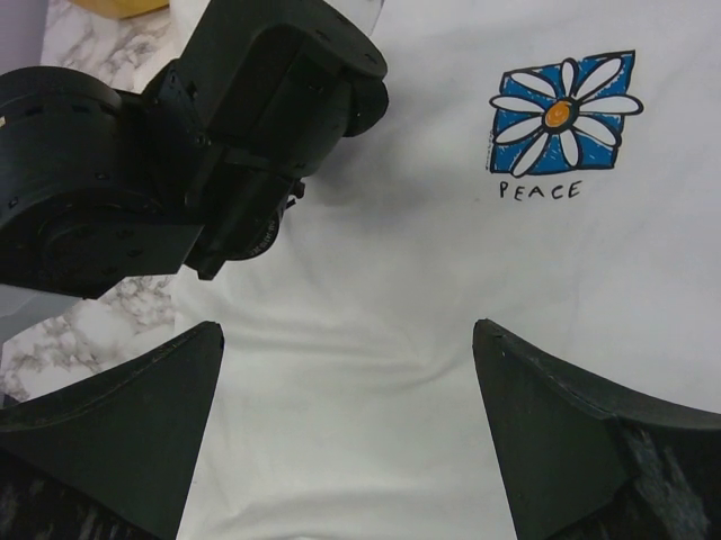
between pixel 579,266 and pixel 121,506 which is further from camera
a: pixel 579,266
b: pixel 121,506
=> a
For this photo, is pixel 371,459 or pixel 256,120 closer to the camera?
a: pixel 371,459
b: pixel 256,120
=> b
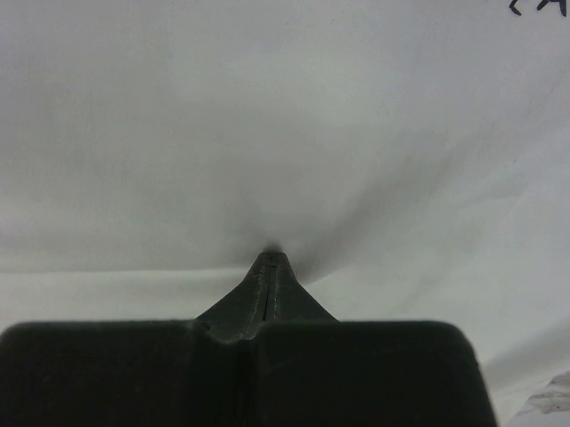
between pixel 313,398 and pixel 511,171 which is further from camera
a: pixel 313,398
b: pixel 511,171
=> b
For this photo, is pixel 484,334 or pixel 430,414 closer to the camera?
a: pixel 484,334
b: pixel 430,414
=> b
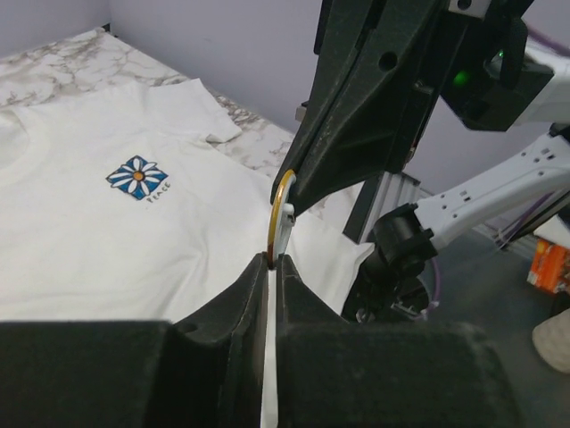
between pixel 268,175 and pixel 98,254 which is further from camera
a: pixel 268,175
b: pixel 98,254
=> a
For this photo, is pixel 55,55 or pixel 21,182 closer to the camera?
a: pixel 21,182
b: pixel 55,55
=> a
